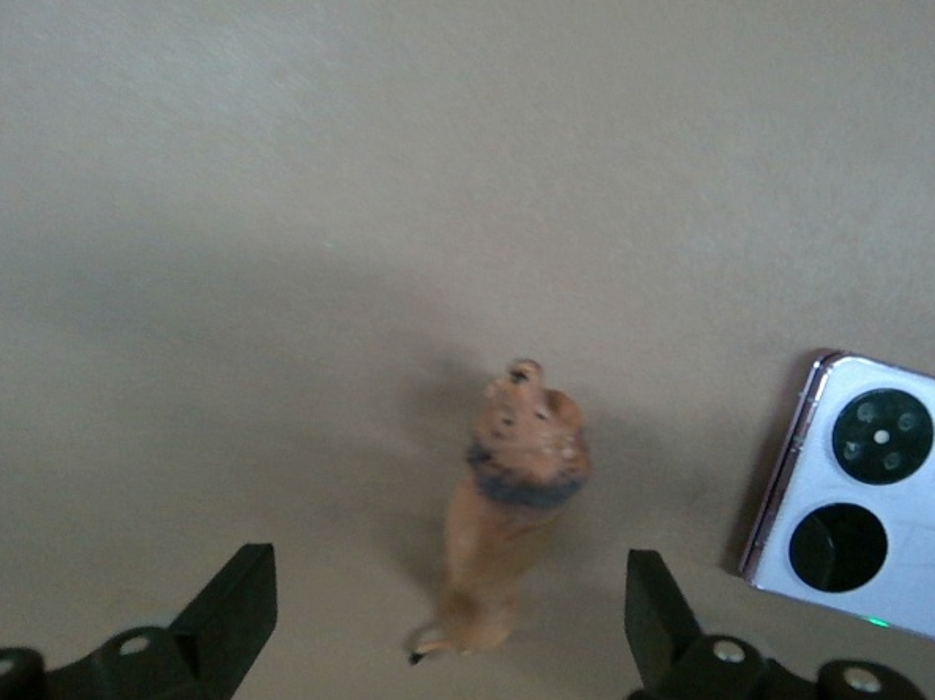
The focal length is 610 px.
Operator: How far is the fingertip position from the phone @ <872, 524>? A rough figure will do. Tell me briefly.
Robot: The straight-line distance between the gripper tips and the phone @ <872, 524> is 140 mm.
